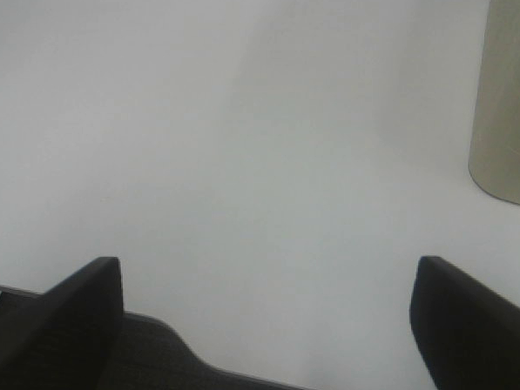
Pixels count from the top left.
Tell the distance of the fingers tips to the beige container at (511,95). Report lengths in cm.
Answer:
29.7cm
